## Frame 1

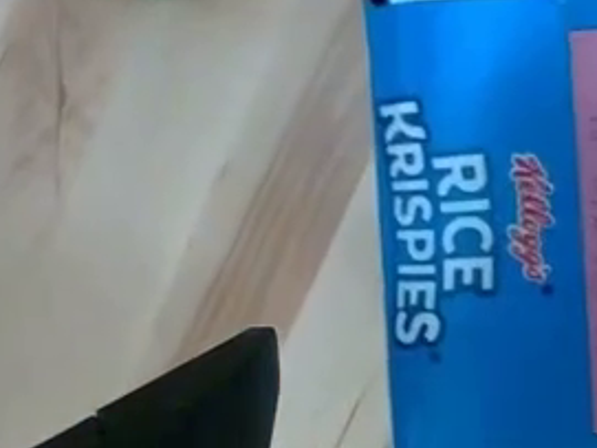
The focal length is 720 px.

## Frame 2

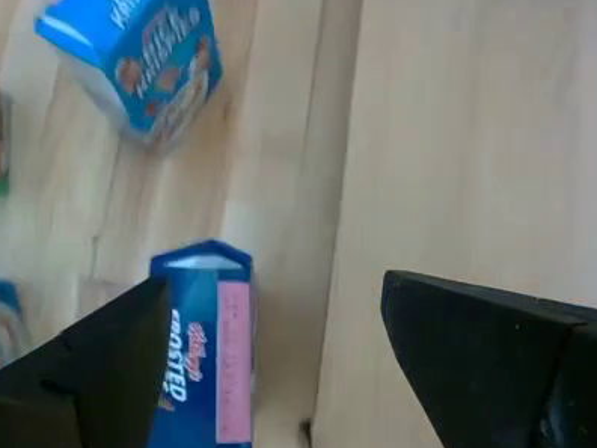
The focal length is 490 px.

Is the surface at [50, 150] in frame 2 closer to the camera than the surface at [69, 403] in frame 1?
no

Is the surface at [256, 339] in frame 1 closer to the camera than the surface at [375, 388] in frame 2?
yes

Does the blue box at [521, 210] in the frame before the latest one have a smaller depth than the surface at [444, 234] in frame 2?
yes

